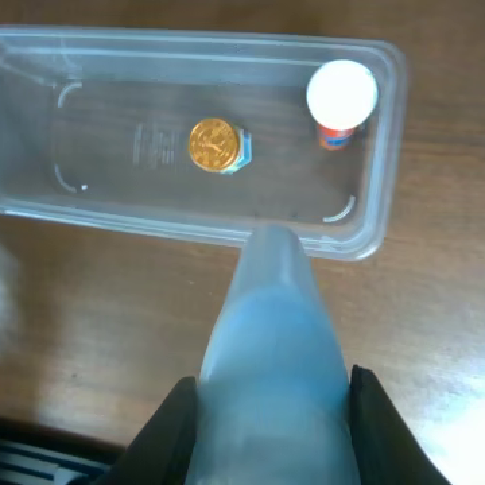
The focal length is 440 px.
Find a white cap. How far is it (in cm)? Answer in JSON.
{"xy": [342, 85], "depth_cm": 23.2}
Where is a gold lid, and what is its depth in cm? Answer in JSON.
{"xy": [214, 139], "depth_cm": 33.5}
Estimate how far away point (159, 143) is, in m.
0.403
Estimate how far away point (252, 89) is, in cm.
38.0
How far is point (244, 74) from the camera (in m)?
0.343
